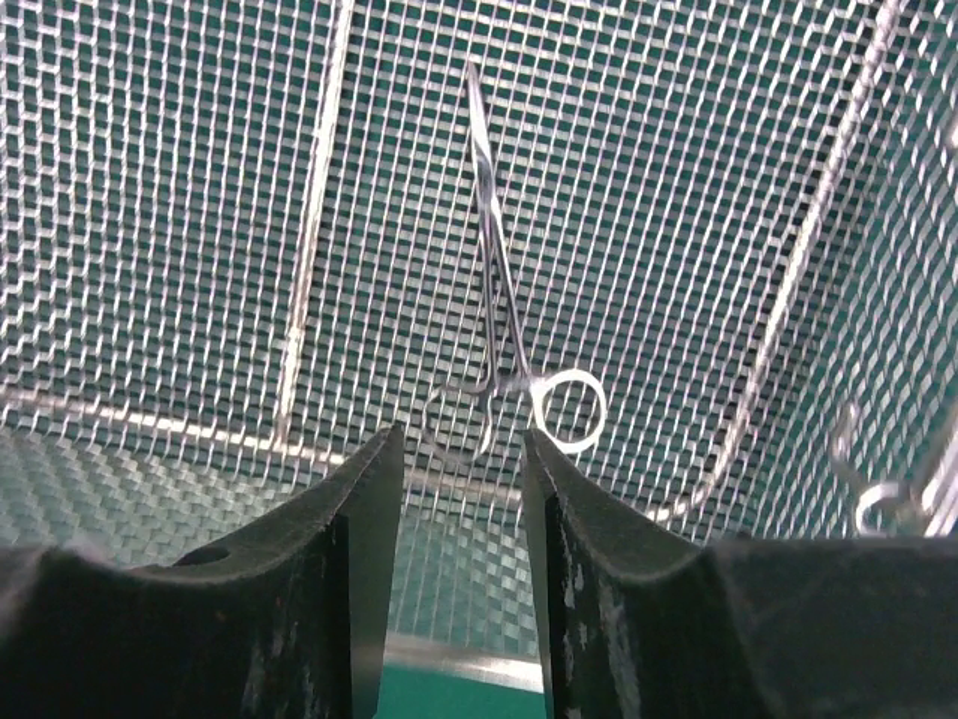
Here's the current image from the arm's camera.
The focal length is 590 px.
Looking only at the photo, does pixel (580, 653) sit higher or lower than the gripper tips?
lower
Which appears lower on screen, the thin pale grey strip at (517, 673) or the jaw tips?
the thin pale grey strip at (517, 673)
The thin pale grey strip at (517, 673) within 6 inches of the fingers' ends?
yes
